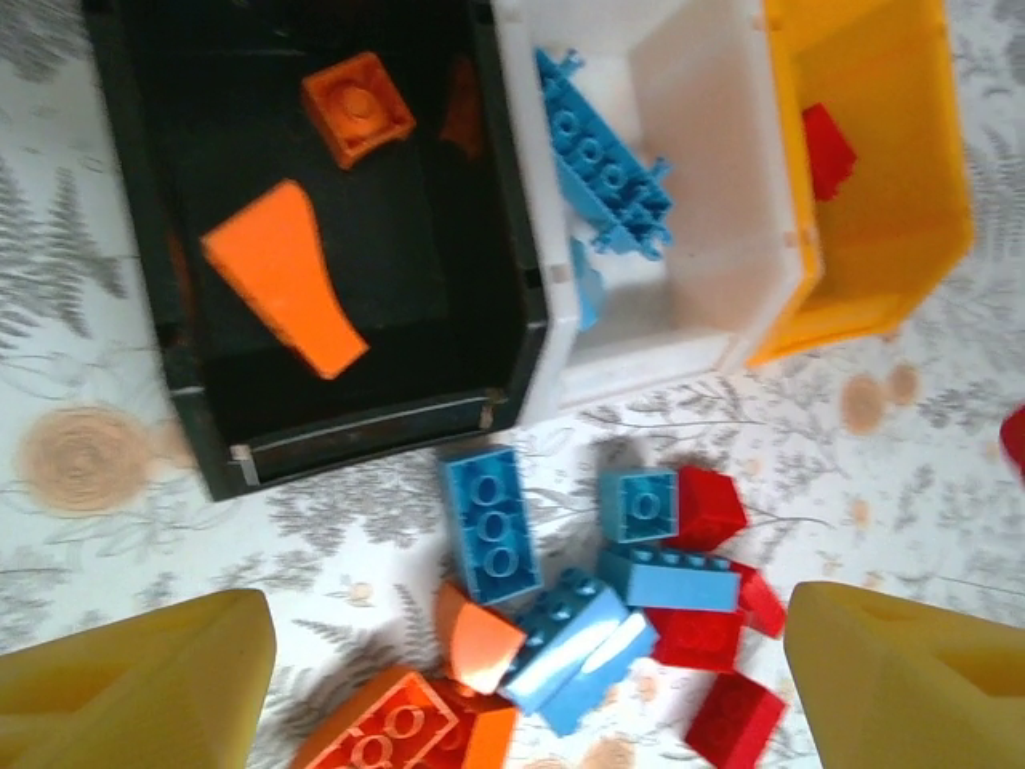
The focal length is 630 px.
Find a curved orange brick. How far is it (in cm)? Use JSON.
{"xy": [268, 255], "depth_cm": 22.0}
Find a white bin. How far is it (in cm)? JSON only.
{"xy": [678, 72], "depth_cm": 28.9}
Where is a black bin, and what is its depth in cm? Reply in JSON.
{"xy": [425, 225], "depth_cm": 27.6}
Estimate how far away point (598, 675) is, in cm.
27.7
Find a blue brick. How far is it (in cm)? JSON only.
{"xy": [497, 559], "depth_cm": 27.3}
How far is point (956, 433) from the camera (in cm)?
42.4
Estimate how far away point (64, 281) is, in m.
0.23
